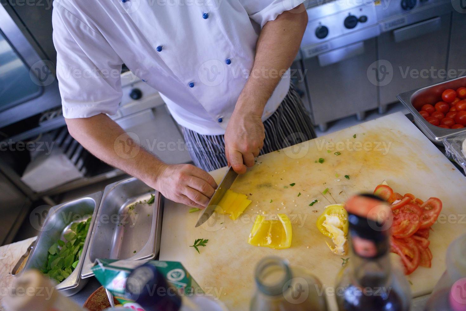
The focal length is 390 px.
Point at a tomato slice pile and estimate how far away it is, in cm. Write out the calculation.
Location: (411, 226)
Opposite edges: (404, 195), (420, 266)
Apparent size = √((420 − 404)² + (266 − 195)²) = 73 px
Real size ≈ 12.5 cm
Depth = focal length × real size ÷ apparent size = 390 × 12.5 ÷ 73 = 66.8 cm
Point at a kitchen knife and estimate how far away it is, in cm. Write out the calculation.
Location: (217, 195)
Opposite edges: (197, 226), (234, 170)
Apparent size = √((234 − 197)² + (226 − 170)²) = 67 px
Real size ≈ 14.7 cm
Depth = focal length × real size ÷ apparent size = 390 × 14.7 ÷ 67 = 85.6 cm
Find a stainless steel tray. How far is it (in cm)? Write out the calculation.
Location: (57, 232)
Opposite edges: (55, 287), (78, 198)
Apparent size = √((78 − 55)² + (287 − 198)²) = 92 px
Real size ≈ 23.7 cm
Depth = focal length × real size ÷ apparent size = 390 × 23.7 ÷ 92 = 100.5 cm
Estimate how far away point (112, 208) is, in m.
1.008
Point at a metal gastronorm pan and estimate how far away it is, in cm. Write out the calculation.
Location: (126, 224)
Opposite edges: (86, 277), (147, 185)
Apparent size = √((147 − 86)² + (277 − 185)²) = 110 px
Real size ≈ 26.8 cm
Depth = focal length × real size ÷ apparent size = 390 × 26.8 ÷ 110 = 95.0 cm
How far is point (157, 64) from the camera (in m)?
0.941
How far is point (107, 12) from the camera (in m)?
0.862
